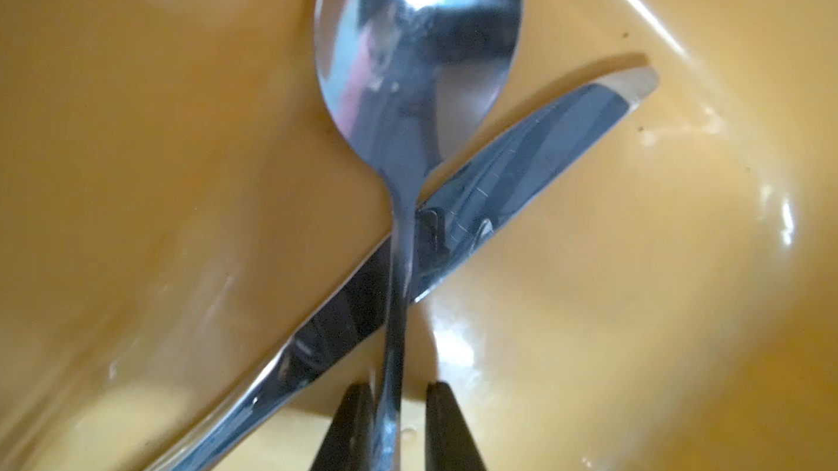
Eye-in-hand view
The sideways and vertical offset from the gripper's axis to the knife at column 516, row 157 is 26 mm to the right and 55 mm up.
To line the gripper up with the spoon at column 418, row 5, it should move 5 mm to the right and 82 mm up.
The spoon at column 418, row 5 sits 67 mm from the camera.
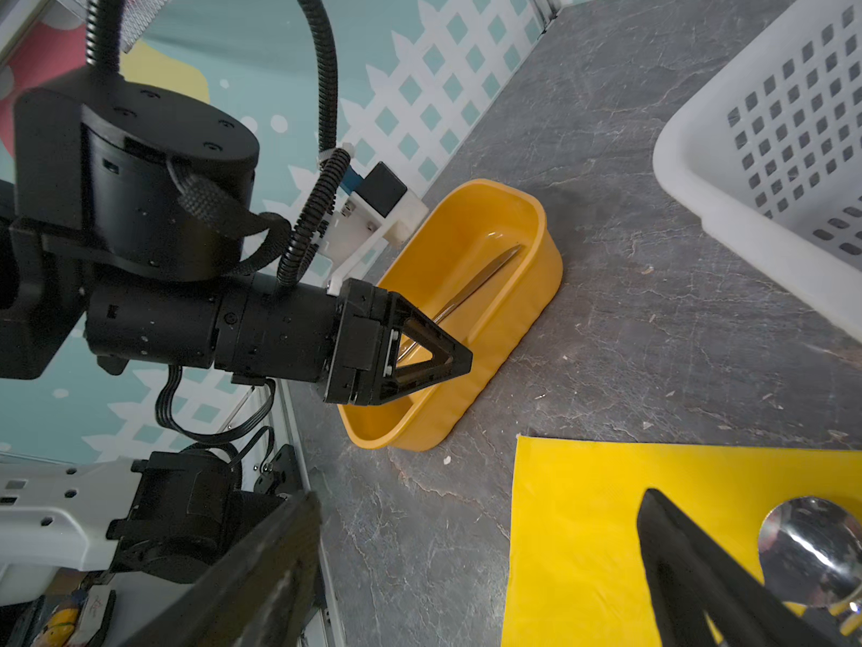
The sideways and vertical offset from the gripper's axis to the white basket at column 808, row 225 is 207 mm to the right and 31 mm up.
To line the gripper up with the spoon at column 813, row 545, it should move 150 mm to the right and 71 mm down.
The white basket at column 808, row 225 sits 223 mm from the camera.
